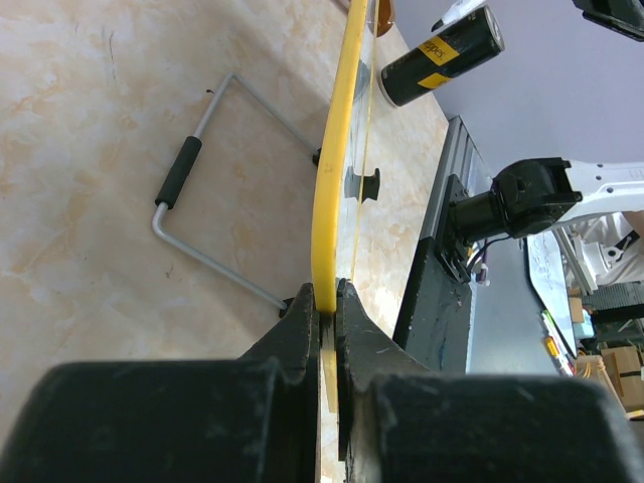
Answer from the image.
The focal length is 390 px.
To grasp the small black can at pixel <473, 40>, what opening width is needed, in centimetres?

Something like 5.4 centimetres.

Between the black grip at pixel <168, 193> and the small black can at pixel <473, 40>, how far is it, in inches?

My estimate is 15.4 inches.

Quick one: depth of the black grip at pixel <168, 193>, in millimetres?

Roughly 222 millimetres.

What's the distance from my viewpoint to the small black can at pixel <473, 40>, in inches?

Its depth is about 17.4 inches.

